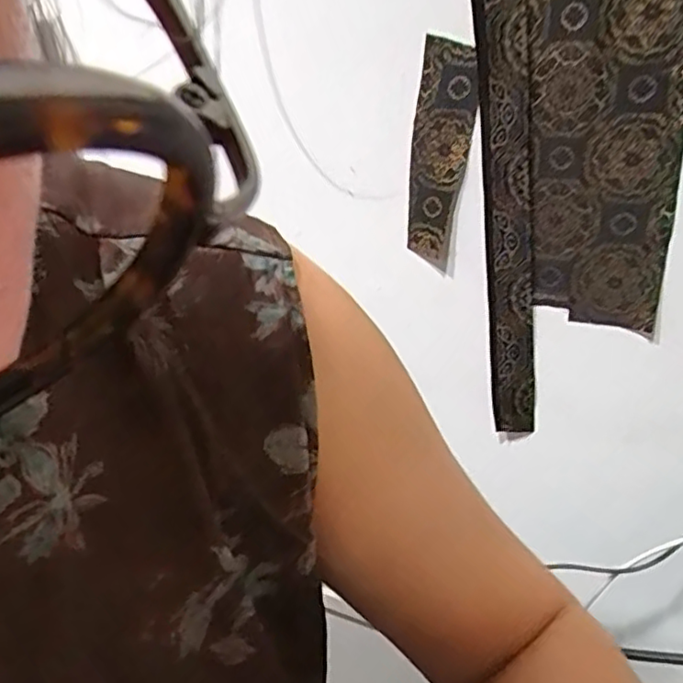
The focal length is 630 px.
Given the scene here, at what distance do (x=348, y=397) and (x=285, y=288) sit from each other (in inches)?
3.54

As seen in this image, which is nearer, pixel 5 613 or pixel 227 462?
pixel 5 613

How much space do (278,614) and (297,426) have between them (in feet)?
0.26

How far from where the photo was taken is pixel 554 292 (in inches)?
20.50

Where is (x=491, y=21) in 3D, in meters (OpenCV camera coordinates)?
(0.109, -0.232, 0.460)

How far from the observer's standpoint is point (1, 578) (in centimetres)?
17.5

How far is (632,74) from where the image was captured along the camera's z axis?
46.0cm

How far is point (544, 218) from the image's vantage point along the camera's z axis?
500mm

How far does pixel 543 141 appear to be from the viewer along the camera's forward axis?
0.48 meters

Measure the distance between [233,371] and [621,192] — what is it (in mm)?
364

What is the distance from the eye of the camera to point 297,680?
25.9 centimetres

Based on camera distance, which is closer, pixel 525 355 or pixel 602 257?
pixel 602 257

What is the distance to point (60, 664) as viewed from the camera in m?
0.19

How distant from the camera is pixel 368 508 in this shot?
0.33 metres

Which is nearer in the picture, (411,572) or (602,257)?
(411,572)

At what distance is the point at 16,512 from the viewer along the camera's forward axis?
0.18 metres

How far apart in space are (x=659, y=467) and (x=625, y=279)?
162mm

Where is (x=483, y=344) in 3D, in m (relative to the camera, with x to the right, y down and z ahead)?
(0.124, 0.003, 0.556)

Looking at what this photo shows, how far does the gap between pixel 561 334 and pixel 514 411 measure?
87mm

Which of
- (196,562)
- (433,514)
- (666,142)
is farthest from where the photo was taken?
(666,142)

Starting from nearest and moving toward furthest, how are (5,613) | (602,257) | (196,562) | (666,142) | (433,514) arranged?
(5,613), (196,562), (433,514), (666,142), (602,257)

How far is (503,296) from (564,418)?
0.410ft

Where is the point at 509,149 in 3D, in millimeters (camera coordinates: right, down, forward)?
(130, -149, 491)
